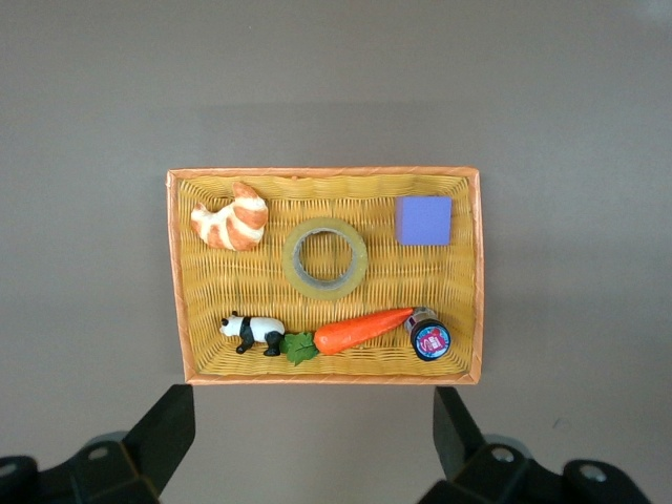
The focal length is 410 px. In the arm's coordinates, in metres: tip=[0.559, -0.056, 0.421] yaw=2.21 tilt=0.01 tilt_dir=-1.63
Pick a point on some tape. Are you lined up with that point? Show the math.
Tape: at (318, 289)
Spot straight below the gripper: (334, 275)
Gap right in the picture ~ -0.021 m
Gap up in the picture ~ -0.011 m
Picture right, in the arm's axes = (cos(yaw), sin(yaw)) = (cos(2.21), sin(2.21)) = (-0.597, 0.803)
Picture up, in the arm's axes = (-sin(yaw), cos(yaw)) = (-0.803, -0.597)
Move = gap right * picture right + gap up * picture up = -0.021 * (-0.597, 0.803) + (-0.011) * (-0.803, -0.597) = (0.021, -0.010) m
Target = tip + move = (0.559, -0.056) + (0.021, -0.010) = (0.580, -0.066) m
Distance to move = sqrt(0.021**2 + (-0.010)**2) = 0.023 m
Lined up (within 0.02 m)? 0.023 >= 0.02, so no
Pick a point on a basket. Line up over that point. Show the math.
Basket: at (217, 282)
Spot straight below the gripper: (334, 275)
Gap right in the picture ~ -0.168 m
Gap up in the picture ~ -0.006 m
Picture right, in the arm's axes = (cos(yaw), sin(yaw)) = (cos(2.21), sin(2.21)) = (-0.597, 0.803)
Picture up, in the arm's axes = (-sin(yaw), cos(yaw)) = (-0.803, -0.597)
Move = gap right * picture right + gap up * picture up = -0.168 * (-0.597, 0.803) + (-0.006) * (-0.803, -0.597) = (0.105, -0.131) m
Target = tip + move = (0.559, -0.056) + (0.105, -0.131) = (0.664, -0.187) m
Distance to move = sqrt(0.105**2 + (-0.131)**2) = 0.168 m
Lined up already (within 0.02 m)? 0.168 >= 0.02, so no
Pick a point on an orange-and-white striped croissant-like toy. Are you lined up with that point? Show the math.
Orange-and-white striped croissant-like toy: at (234, 228)
Spot straight below the gripper: (334, 275)
Gap right in the picture ~ -0.128 m
Gap up in the picture ~ 0.071 m
Picture right, in the arm's axes = (cos(yaw), sin(yaw)) = (cos(2.21), sin(2.21)) = (-0.597, 0.803)
Picture up, in the arm's axes = (-sin(yaw), cos(yaw)) = (-0.803, -0.597)
Move = gap right * picture right + gap up * picture up = -0.128 * (-0.597, 0.803) + 0.071 * (-0.803, -0.597) = (0.019, -0.145) m
Target = tip + move = (0.559, -0.056) + (0.019, -0.145) = (0.578, -0.201) m
Distance to move = sqrt(0.019**2 + (-0.145)**2) = 0.146 m
Lined up (within 0.02 m)? 0.146 >= 0.02, so no
